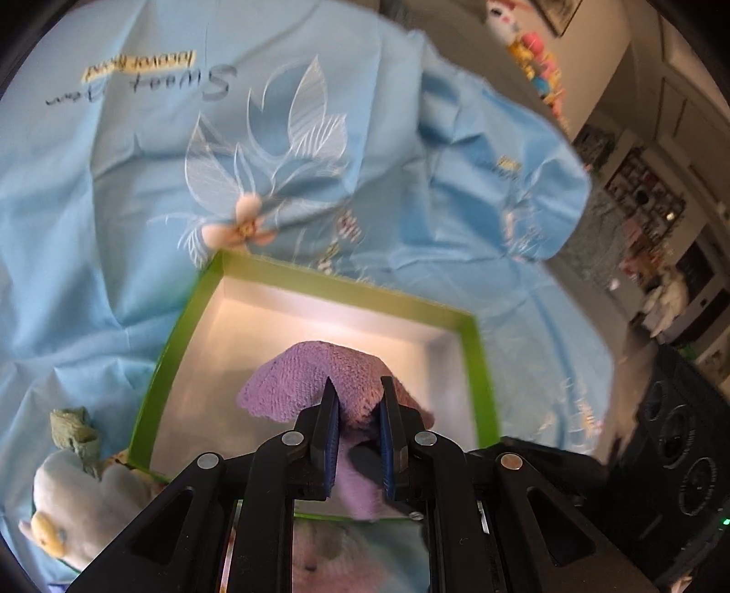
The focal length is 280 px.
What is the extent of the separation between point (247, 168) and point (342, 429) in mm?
204

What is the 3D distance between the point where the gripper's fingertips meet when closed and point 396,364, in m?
0.17

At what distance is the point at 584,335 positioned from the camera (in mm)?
537

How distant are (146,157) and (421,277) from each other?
400 millimetres

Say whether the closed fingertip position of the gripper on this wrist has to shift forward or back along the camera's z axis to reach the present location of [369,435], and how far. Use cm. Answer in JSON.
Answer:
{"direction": "back", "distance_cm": 2.4}

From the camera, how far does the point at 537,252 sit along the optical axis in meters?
0.64

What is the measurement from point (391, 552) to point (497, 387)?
25.4 centimetres

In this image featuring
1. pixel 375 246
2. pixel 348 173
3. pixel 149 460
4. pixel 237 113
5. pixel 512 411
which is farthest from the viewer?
pixel 375 246

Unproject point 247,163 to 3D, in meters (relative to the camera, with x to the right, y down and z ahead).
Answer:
(-0.093, -0.120, 0.193)

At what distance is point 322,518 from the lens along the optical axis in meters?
0.13

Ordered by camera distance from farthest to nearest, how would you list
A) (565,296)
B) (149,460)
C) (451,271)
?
(565,296)
(451,271)
(149,460)

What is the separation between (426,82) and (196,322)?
1.259 ft

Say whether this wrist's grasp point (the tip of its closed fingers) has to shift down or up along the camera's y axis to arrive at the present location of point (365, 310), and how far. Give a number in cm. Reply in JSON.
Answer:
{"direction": "up", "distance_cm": 3.5}

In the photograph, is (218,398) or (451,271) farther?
(451,271)

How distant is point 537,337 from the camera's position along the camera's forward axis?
0.44 meters

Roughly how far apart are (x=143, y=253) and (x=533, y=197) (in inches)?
27.27

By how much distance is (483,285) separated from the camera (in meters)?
0.48

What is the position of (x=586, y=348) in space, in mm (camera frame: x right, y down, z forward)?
(520, 86, 497)

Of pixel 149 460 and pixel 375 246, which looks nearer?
pixel 149 460

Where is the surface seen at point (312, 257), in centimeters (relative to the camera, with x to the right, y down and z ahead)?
(-5.8, -6.3, 32.2)

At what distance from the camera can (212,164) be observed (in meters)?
0.18

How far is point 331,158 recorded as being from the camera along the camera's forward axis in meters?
0.23

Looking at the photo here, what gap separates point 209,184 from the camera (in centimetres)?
18.1

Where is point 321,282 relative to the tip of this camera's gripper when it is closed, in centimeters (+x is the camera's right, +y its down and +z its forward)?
(-3.7, -6.2, 13.0)

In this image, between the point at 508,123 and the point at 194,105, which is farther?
the point at 508,123

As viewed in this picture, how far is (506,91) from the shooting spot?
0.47m

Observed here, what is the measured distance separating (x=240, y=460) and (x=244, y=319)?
21.8 centimetres
